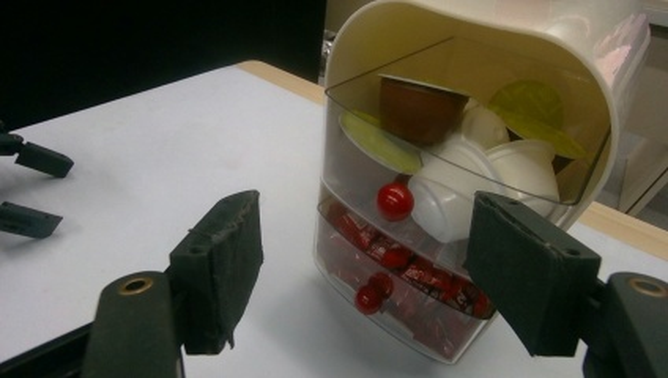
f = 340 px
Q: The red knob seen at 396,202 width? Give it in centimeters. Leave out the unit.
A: 1.6
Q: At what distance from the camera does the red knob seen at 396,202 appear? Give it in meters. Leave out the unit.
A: 0.149
